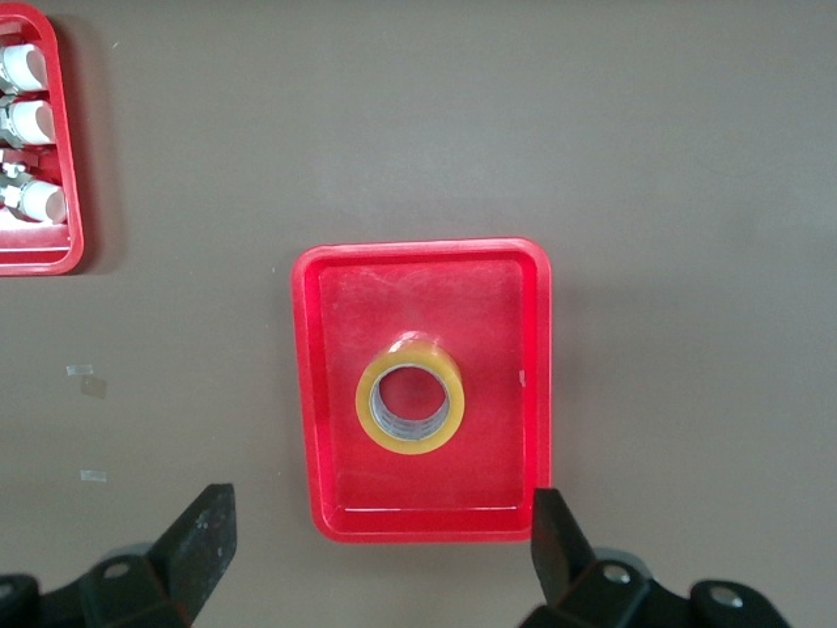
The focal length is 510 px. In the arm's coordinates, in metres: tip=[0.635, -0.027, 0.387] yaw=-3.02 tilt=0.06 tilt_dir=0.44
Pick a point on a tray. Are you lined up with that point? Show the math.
Tray: pixel (315, 393)
Spot straight below the gripper: (430, 321)
Gap right in the picture ~ -0.125 m
Gap up in the picture ~ -0.075 m
Picture right, in the arm's axes = (cos(yaw), sin(yaw)) = (cos(-3.02), sin(-3.02)) = (-0.993, -0.121)
Picture up, in the arm's axes = (-sin(yaw), cos(yaw)) = (0.121, -0.993)
Move = gap right * picture right + gap up * picture up = -0.125 * (-0.993, -0.121) + (-0.075) * (0.121, -0.993) = (0.115, 0.090) m
Target = tip + move = (0.635, -0.027) + (0.115, 0.090) = (0.750, 0.063) m
Length of the move = sqrt(0.115**2 + 0.090**2) = 0.146 m
Lined up (within 0.02 m)? 0.146 >= 0.02, so no
